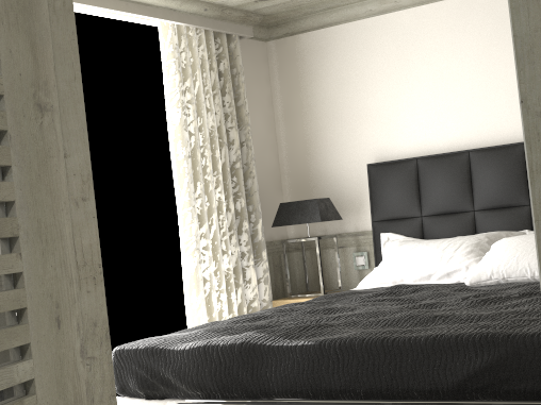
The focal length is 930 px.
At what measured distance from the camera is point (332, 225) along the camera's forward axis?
7.02 metres

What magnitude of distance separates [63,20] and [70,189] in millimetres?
362

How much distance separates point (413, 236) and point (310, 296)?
2.78 feet

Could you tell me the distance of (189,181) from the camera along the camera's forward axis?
617 cm

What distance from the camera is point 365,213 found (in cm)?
685

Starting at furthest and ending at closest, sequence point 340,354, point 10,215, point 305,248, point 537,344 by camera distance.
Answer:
1. point 305,248
2. point 340,354
3. point 537,344
4. point 10,215

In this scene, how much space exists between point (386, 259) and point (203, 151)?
4.70 ft

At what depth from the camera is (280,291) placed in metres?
7.11

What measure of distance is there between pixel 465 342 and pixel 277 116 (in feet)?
13.7

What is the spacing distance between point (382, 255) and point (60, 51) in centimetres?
471

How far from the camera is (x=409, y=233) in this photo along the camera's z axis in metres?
6.47

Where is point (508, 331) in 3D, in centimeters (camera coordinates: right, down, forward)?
(86, 47, 329)

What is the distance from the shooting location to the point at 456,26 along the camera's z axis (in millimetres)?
6369

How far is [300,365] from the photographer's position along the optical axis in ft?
12.2

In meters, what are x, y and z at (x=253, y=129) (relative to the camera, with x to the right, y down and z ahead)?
(-0.12, -0.55, 7.05)

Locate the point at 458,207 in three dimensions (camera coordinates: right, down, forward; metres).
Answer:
(1.29, 0.04, 6.28)

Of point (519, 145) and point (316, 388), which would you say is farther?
point (519, 145)

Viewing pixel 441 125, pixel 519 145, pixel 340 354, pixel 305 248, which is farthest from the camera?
pixel 305 248

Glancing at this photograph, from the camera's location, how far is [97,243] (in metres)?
2.03

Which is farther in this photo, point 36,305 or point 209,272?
point 209,272

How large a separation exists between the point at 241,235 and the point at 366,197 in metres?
0.99

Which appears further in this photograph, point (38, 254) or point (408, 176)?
point (408, 176)

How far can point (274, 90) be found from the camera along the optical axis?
728 cm
